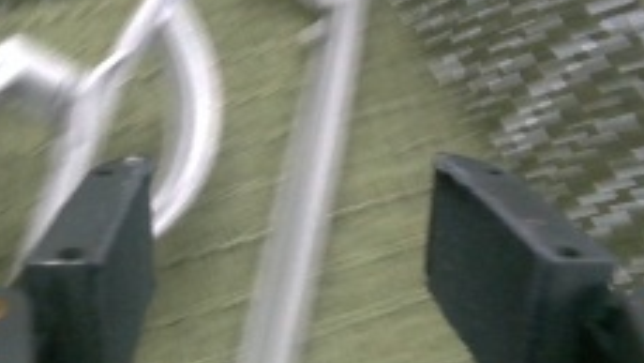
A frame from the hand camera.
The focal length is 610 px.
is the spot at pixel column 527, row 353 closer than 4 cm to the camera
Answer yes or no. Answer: No
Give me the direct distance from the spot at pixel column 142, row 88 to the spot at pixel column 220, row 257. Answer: 98 mm
